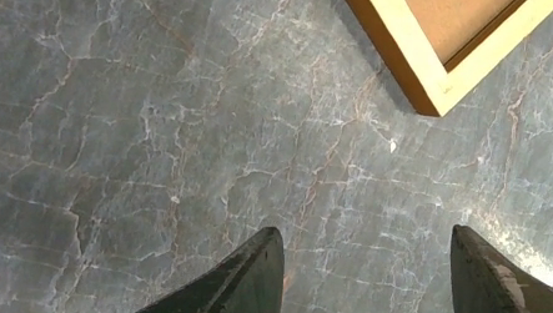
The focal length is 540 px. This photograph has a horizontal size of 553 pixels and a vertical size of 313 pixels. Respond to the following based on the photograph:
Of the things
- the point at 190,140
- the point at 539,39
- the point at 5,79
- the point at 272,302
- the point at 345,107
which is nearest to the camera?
the point at 272,302

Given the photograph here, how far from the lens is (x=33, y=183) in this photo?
216 mm

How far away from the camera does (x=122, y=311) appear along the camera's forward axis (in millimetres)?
233

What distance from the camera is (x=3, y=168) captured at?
8.34 inches

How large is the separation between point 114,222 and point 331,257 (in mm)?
100

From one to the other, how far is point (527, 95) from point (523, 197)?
6.1 cm

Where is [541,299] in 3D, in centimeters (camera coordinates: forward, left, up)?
(8.5, -4.5, -2.5)

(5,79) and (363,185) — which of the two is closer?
(5,79)

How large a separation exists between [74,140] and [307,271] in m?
0.116

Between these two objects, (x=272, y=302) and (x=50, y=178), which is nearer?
(x=272, y=302)

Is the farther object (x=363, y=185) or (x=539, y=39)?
(x=539, y=39)

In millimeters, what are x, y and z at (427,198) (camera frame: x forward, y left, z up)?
(278, -80, -23)

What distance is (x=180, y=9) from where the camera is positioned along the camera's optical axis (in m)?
0.224

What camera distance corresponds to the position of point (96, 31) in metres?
0.216

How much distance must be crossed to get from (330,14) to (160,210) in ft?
0.370

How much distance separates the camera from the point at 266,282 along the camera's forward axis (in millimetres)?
121

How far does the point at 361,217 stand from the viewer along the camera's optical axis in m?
0.265

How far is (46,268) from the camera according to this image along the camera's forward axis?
22.1 centimetres

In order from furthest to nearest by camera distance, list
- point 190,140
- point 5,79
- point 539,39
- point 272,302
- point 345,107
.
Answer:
point 539,39
point 345,107
point 190,140
point 5,79
point 272,302

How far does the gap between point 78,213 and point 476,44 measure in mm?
192

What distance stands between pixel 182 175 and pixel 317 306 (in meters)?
0.093

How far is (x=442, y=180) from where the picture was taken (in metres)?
0.279

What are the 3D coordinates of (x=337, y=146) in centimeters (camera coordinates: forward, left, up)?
(25.6, -3.0, 0.5)
